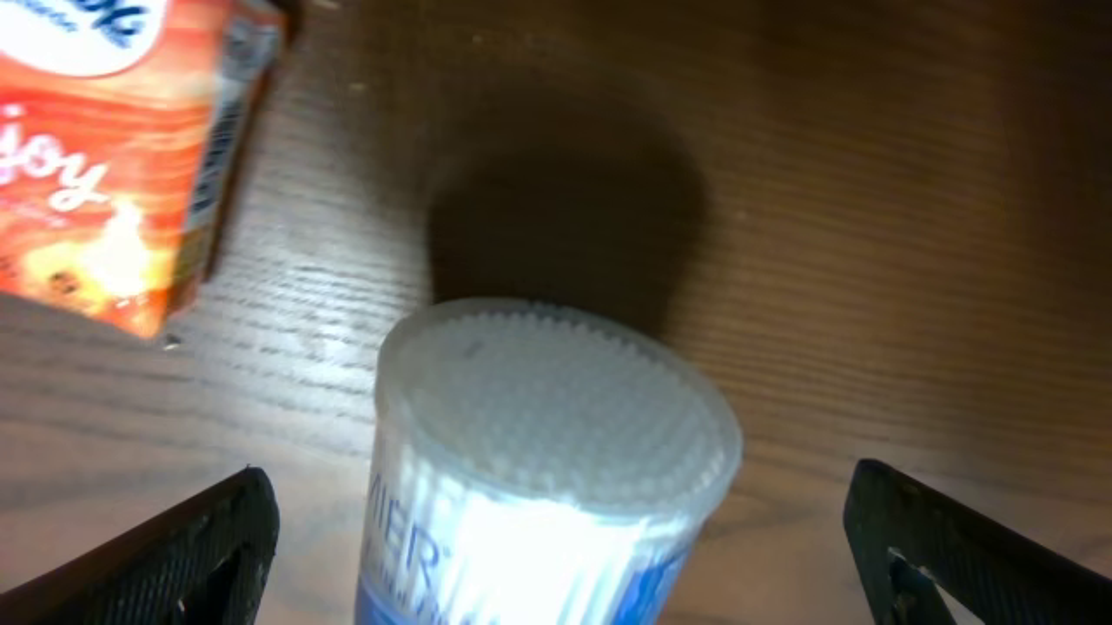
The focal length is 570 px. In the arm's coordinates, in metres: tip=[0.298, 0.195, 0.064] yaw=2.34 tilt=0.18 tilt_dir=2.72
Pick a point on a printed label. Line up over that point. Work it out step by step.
Printed label: at (75, 37)
Going straight down, the gripper lands at: (549, 516)
Offset right in the image ≈ -0.075 m
Offset up in the image ≈ 0.076 m
Image right, in the arm's axes = (cos(yaw), sin(yaw)) = (cos(2.34), sin(2.34)) = (-0.696, 0.718)
Image up, in the arm's axes = (-sin(yaw), cos(yaw)) = (-0.718, -0.696)
Move = offset right × image right + offset up × image up = -0.075 × (-0.696, 0.718) + 0.076 × (-0.718, -0.696) = (-0.002, -0.107) m
Target = tip + move = (0.298, 0.195) + (-0.002, -0.107) = (0.296, 0.088) m
Distance to move = √((-0.002)² + (-0.107)²) = 0.107 m
Lined up to begin with (within 0.02 m)? 0.107 ≥ 0.02, so no
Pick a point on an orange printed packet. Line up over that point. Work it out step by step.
Orange printed packet: at (129, 72)
Going straight down, the gripper lands at: (549, 516)
Offset right in the image ≈ -0.069 m
Offset up in the image ≈ 0.071 m
Image right, in the arm's axes = (cos(yaw), sin(yaw)) = (cos(2.34), sin(2.34)) = (-0.696, 0.718)
Image up, in the arm's axes = (-sin(yaw), cos(yaw)) = (-0.718, -0.696)
Move = offset right × image right + offset up × image up = -0.069 × (-0.696, 0.718) + 0.071 × (-0.718, -0.696) = (-0.003, -0.099) m
Target = tip + move = (0.298, 0.195) + (-0.003, -0.099) = (0.295, 0.096) m
Distance to move = √((-0.003)² + (-0.099)²) = 0.099 m
Lined up to begin with (within 0.02 m)? 0.099 ≥ 0.02, so no
